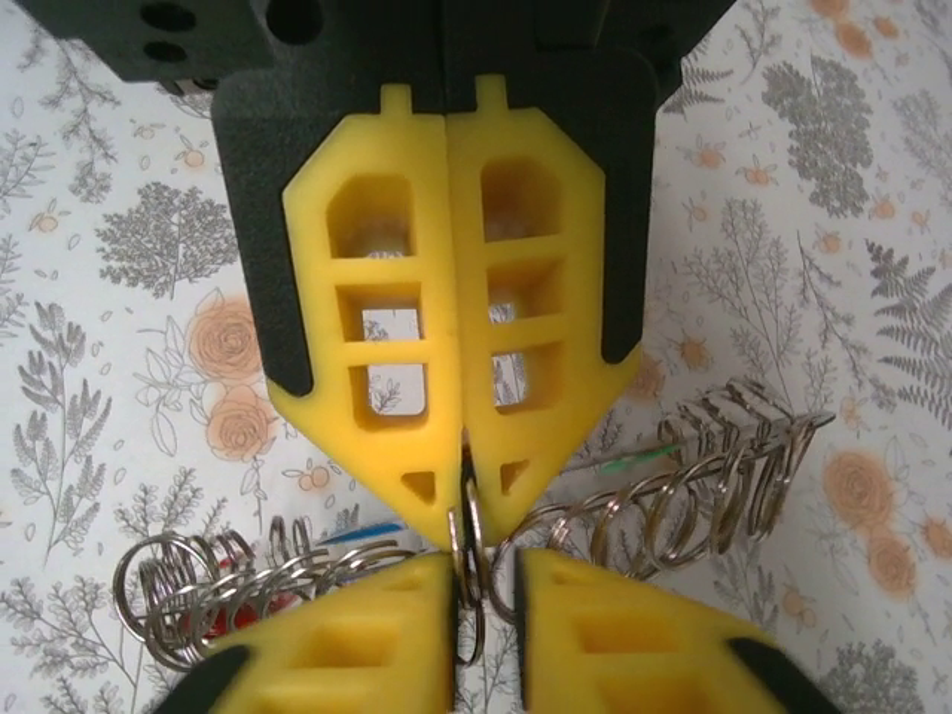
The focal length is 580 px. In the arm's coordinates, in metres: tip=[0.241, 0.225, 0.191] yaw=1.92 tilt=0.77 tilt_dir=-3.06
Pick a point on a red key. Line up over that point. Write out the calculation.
Red key: pixel (228, 618)
Going straight down, the gripper lands at: (387, 552)
Gap right in the picture ≈ -0.061 m
Gap up in the picture ≈ -0.022 m
Picture right, in the arm's axes = (cos(yaw), sin(yaw)) = (cos(1.92), sin(1.92)) = (-0.342, 0.940)
Picture up, in the arm's axes = (-sin(yaw), cos(yaw)) = (-0.940, -0.342)
Move = gap right × picture right + gap up × picture up = -0.061 × (-0.342, 0.940) + (-0.022) × (-0.940, -0.342) = (0.042, -0.050) m
Target = tip + move = (0.241, 0.225) + (0.042, -0.050) = (0.283, 0.175) m
Distance to move = √(0.042² + (-0.050)²) = 0.065 m
Lined up already (within 0.02 m)? 0.065 ≥ 0.02, so no
